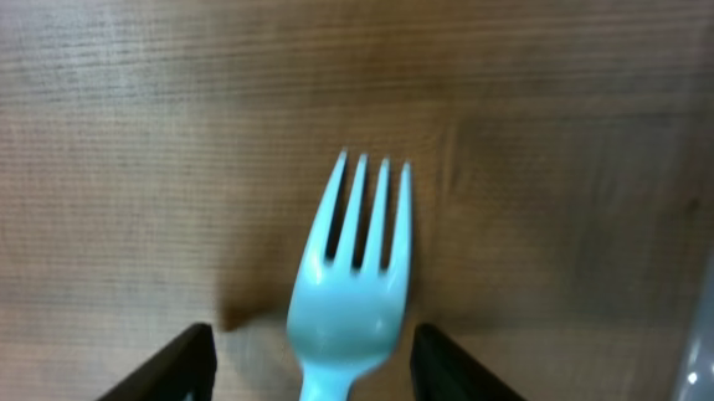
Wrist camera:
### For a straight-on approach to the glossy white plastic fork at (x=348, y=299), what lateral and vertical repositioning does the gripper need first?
Right by 0.8 centimeters, up by 1.2 centimeters

